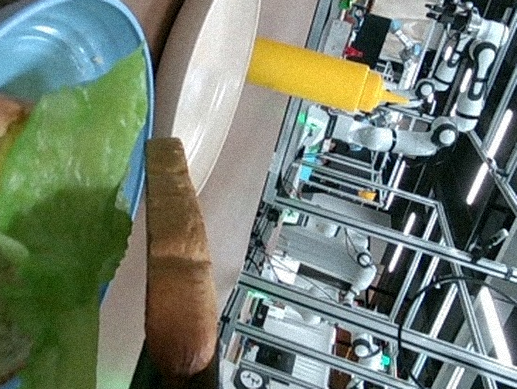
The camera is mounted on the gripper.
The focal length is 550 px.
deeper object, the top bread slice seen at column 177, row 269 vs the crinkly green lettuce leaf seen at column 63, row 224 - The crinkly green lettuce leaf
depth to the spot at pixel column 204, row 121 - 49.1 cm
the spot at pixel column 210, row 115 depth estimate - 49.6 cm
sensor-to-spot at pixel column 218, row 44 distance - 45.9 cm
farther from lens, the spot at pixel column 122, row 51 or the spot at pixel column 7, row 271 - The spot at pixel column 122, row 51
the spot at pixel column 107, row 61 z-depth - 24.3 cm
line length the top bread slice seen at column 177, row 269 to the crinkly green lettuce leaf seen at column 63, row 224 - 6.3 cm
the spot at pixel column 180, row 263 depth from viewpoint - 14.3 cm
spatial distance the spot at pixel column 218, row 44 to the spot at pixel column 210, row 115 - 6.7 cm
